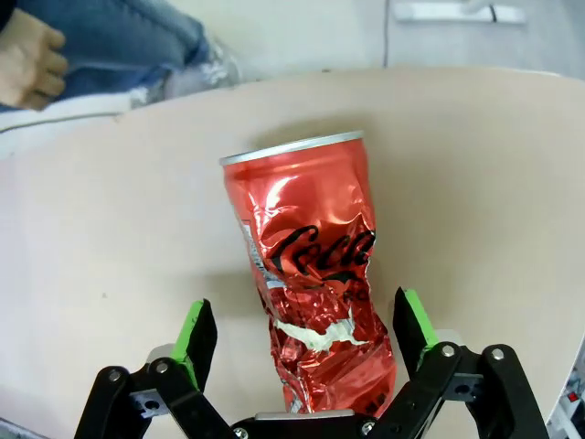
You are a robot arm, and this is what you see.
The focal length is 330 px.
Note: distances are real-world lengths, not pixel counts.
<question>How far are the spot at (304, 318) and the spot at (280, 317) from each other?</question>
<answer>0.01 m</answer>
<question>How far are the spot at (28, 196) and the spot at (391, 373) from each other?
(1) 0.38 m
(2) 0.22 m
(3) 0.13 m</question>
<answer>(2)</answer>
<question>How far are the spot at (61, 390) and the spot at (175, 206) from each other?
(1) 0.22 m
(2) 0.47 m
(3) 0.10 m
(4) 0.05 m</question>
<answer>(1)</answer>
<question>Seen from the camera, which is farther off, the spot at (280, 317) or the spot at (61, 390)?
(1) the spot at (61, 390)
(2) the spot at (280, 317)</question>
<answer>(1)</answer>
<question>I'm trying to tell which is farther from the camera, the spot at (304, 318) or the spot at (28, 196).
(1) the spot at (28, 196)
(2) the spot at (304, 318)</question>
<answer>(1)</answer>
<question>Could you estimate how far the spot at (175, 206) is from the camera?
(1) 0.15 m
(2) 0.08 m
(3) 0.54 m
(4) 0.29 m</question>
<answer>(1)</answer>
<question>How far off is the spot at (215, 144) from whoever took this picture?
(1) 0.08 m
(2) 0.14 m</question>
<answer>(2)</answer>
